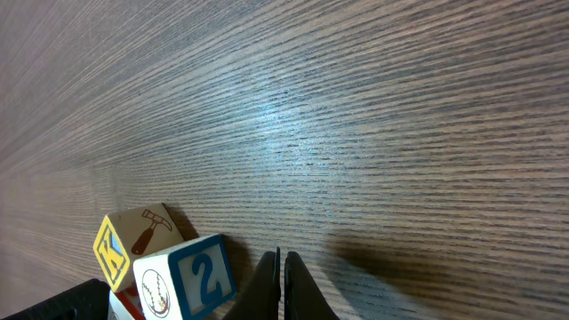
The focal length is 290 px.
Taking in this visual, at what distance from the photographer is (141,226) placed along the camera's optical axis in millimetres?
145

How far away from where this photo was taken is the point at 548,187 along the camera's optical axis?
0.069m

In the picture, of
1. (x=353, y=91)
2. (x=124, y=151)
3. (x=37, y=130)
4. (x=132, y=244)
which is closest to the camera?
(x=353, y=91)

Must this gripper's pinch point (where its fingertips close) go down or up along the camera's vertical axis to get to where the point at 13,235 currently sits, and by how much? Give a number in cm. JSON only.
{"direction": "down", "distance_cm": 6.3}

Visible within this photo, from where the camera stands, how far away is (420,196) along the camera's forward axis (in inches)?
3.36

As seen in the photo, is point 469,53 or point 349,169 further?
point 349,169

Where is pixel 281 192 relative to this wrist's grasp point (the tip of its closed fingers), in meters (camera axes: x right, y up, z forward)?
(0.000, 0.022, 0.020)

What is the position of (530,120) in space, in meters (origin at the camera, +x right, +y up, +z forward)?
(0.060, 0.009, 0.069)

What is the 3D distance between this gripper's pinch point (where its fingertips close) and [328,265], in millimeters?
20

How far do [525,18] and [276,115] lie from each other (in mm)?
76

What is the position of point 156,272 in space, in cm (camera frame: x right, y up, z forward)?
(-5.2, -4.6, 11.7)

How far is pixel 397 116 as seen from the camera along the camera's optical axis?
8.7 cm

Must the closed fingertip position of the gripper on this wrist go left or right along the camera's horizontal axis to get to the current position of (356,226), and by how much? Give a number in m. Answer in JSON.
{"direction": "right", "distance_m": 0.026}

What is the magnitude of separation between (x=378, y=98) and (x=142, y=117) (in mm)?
136

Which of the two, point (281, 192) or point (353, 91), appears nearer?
point (353, 91)

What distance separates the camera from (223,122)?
0.130 metres

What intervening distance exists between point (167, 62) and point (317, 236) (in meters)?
0.116

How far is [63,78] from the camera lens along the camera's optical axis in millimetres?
233

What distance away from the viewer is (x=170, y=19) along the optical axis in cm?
14.5

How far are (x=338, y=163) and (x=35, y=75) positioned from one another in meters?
0.318

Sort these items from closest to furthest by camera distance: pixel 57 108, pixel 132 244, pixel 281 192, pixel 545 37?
1. pixel 545 37
2. pixel 281 192
3. pixel 132 244
4. pixel 57 108

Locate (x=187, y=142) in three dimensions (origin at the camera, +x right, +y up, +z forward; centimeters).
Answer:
(-4.8, 0.8, 14.6)

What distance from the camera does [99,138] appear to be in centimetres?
20.4

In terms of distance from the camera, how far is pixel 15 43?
29.8cm

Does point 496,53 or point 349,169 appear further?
point 349,169

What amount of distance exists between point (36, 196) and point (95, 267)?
0.138m
